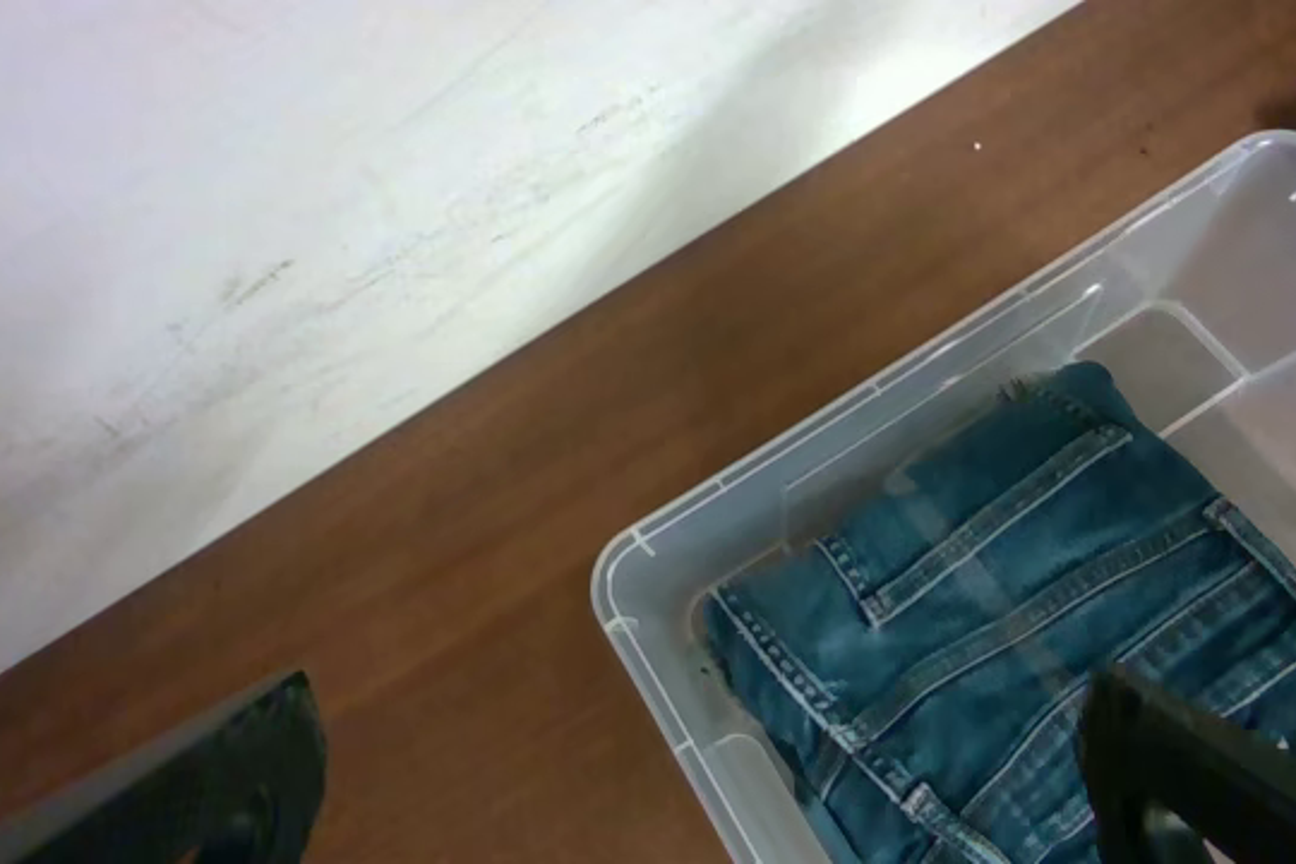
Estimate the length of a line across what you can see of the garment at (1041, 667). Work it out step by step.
Real size ≈ 22.4 cm
Opposite edges: (811, 820), (1251, 528)
Size in the image = √((1251 - 811)² + (820 - 528)²) = 528 px
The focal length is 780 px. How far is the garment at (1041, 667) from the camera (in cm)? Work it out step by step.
Distance from the camera = focal length · real size / size in the image = 780 · 22.4 / 528 = 33.1 cm
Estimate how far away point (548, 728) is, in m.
0.452
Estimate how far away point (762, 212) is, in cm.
54.2
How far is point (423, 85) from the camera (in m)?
0.336
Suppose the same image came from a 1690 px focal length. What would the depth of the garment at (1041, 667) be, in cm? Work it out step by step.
Distance from the camera = focal length · real size / size in the image = 1690 · 22.4 / 528 = 71.7 cm
